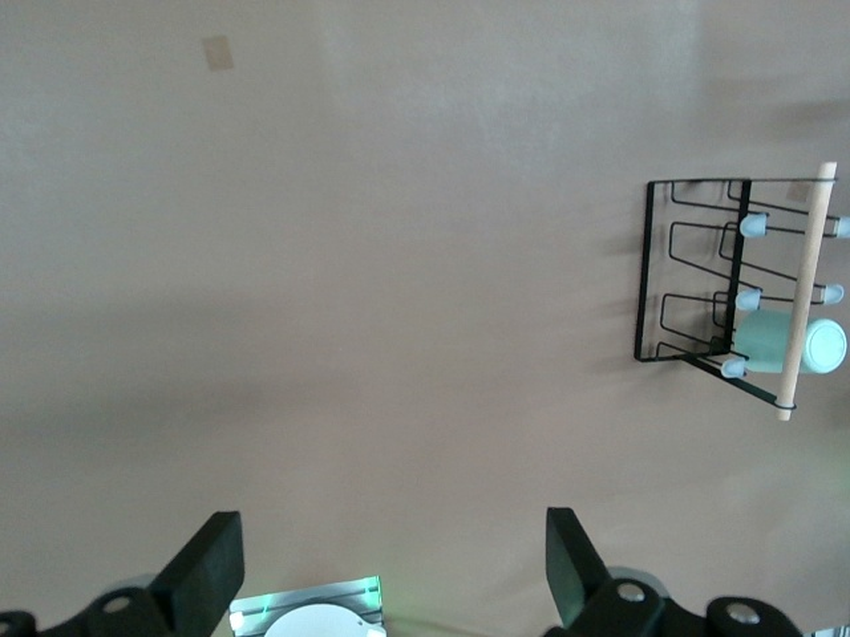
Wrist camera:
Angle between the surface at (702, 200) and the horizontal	1 deg
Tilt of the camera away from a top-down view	17 deg
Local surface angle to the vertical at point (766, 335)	3 deg
